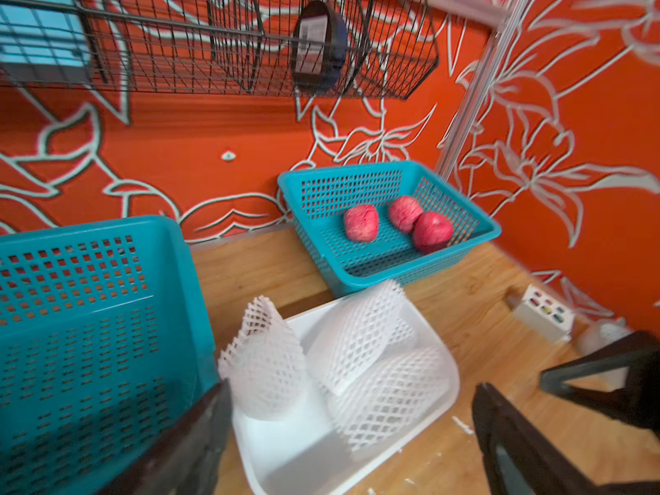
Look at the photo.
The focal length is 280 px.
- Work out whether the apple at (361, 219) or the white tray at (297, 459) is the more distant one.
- The apple is further away.
